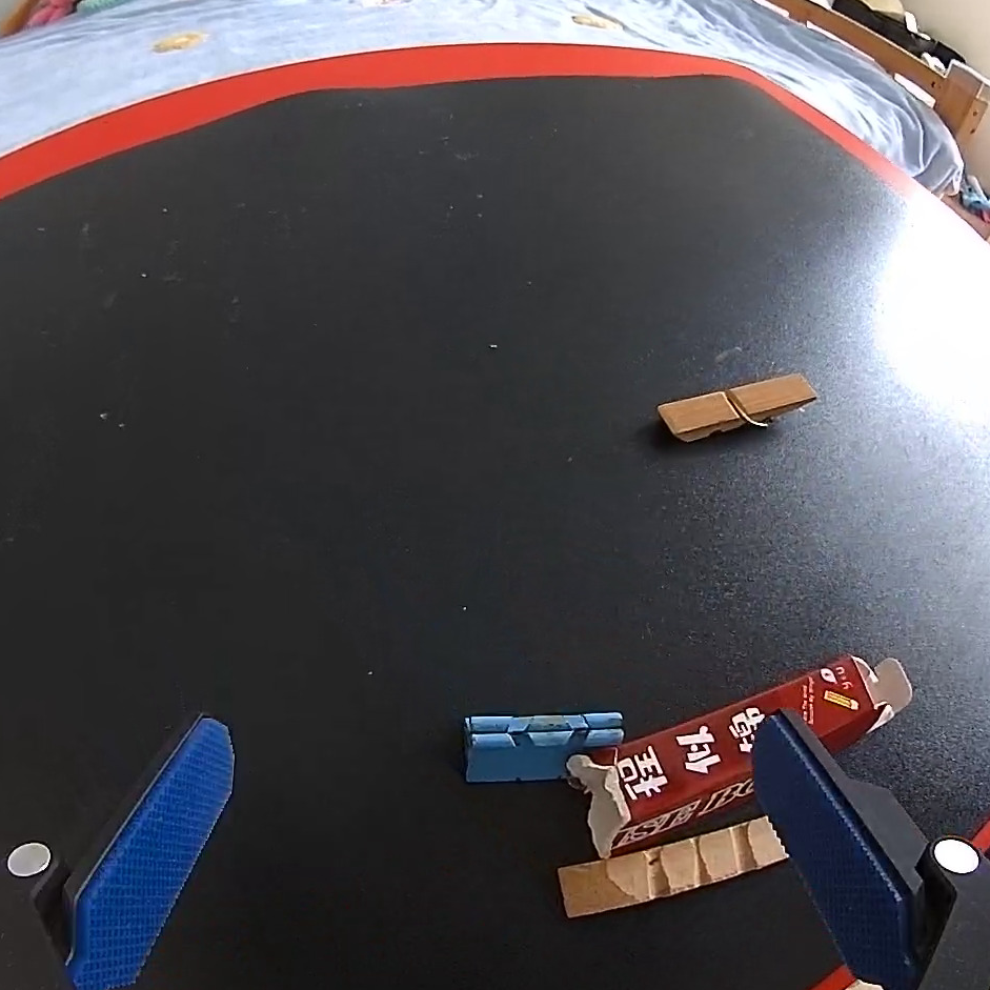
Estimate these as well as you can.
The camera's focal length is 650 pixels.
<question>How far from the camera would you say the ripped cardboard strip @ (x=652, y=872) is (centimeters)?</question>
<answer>12.7 centimetres</answer>
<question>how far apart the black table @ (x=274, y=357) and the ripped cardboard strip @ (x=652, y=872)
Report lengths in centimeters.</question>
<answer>18.2 centimetres</answer>
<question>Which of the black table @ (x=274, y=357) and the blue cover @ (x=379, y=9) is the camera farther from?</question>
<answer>the blue cover</answer>
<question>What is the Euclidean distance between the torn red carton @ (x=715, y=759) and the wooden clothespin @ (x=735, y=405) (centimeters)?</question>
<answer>11.3 centimetres</answer>
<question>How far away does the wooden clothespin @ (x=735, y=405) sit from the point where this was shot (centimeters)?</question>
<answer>19.2 centimetres</answer>
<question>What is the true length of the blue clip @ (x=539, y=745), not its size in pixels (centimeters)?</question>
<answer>3.1 centimetres</answer>
